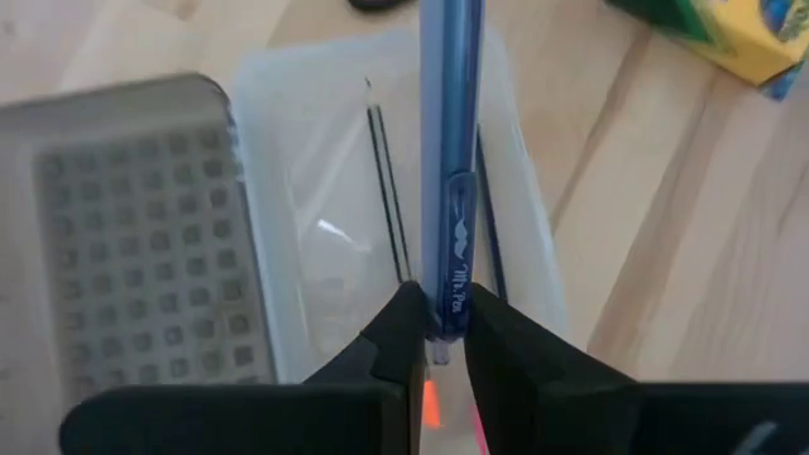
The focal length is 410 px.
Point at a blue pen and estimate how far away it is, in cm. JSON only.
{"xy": [453, 279], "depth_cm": 9.0}
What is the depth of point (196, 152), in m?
0.220
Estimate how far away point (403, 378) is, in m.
0.060
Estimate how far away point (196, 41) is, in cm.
23.0
